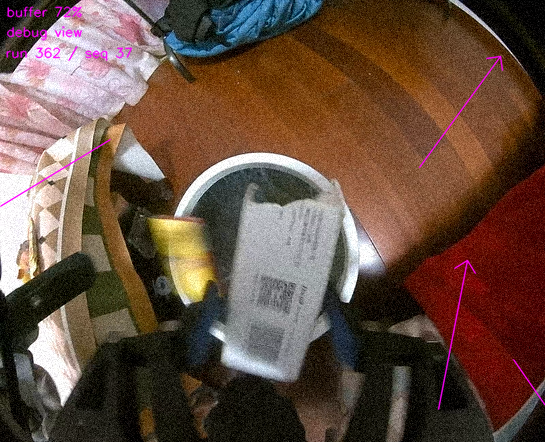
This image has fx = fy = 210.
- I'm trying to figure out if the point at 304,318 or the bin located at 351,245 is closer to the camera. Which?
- The point at 304,318
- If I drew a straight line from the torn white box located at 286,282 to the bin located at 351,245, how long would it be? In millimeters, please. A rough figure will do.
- Roughly 130 millimeters
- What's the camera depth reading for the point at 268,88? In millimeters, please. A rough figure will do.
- Roughly 530 millimeters
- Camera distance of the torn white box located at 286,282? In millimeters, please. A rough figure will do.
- Roughly 104 millimeters
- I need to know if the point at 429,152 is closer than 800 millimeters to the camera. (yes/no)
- Yes
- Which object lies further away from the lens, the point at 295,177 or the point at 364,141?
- The point at 364,141
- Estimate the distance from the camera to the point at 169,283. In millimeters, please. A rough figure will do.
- Roughly 496 millimeters
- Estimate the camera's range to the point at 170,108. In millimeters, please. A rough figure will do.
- Roughly 644 millimeters
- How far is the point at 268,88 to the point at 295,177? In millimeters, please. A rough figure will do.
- Roughly 464 millimeters
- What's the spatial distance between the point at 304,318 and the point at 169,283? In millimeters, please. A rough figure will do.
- Roughly 498 millimeters
